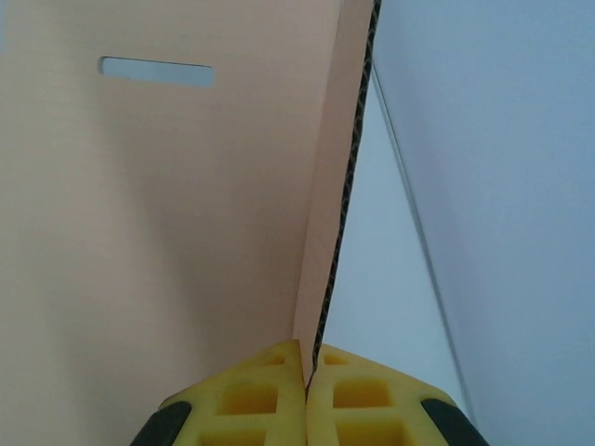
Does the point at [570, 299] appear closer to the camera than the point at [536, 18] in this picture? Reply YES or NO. NO
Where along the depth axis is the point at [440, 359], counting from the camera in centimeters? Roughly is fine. 46
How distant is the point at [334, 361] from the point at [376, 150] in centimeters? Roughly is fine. 34
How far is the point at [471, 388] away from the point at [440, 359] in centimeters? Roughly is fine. 10
